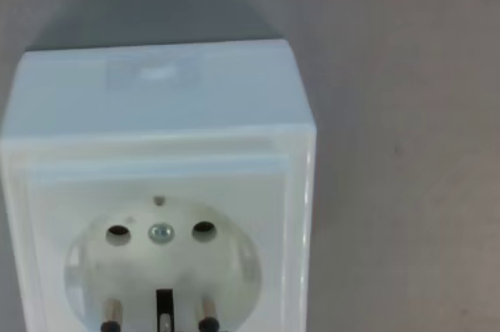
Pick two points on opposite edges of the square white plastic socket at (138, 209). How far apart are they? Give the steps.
Actual span: about 5.9 cm
Edge pixels: (8, 214), (310, 203)
Span in the image = sqrt((310 - 8)^2 + (214 - 203)^2) = 302 px
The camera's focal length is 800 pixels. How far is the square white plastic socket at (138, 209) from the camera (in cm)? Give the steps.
Distance from the camera = focal length * actual span / span in the image = 800 * 5.9 / 302 = 15.6 cm
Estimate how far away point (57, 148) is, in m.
0.148
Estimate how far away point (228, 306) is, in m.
0.171
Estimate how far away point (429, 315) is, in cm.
22.8
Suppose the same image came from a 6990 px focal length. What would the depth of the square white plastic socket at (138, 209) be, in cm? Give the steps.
Distance from the camera = focal length * actual span / span in the image = 6990 * 5.9 / 302 = 136.6 cm
